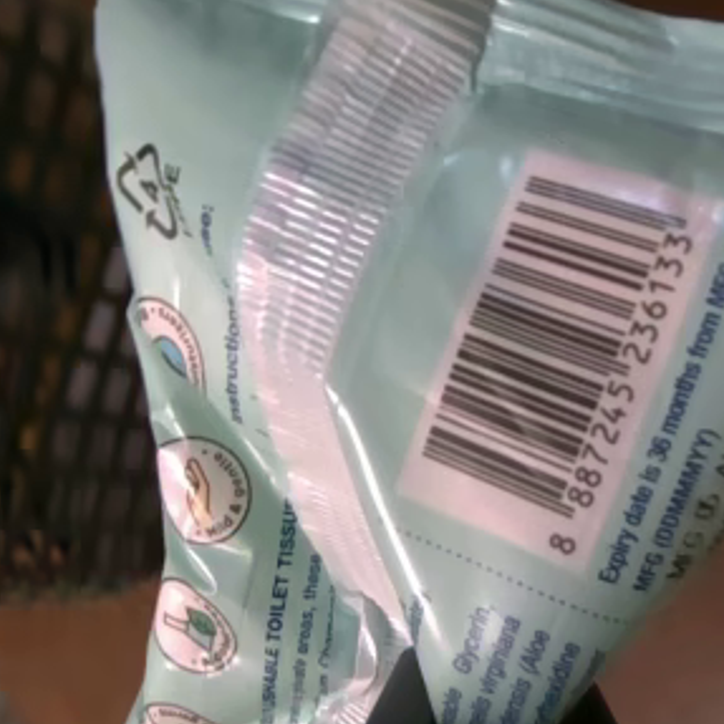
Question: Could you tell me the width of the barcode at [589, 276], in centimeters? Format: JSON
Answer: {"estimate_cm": 1.6}

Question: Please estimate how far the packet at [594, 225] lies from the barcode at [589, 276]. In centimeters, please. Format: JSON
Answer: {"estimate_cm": 0.4}

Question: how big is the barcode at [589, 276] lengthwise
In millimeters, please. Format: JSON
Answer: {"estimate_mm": 30}

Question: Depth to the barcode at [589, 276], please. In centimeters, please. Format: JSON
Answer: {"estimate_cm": 6.1}

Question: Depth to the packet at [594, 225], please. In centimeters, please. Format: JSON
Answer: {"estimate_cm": 6.1}

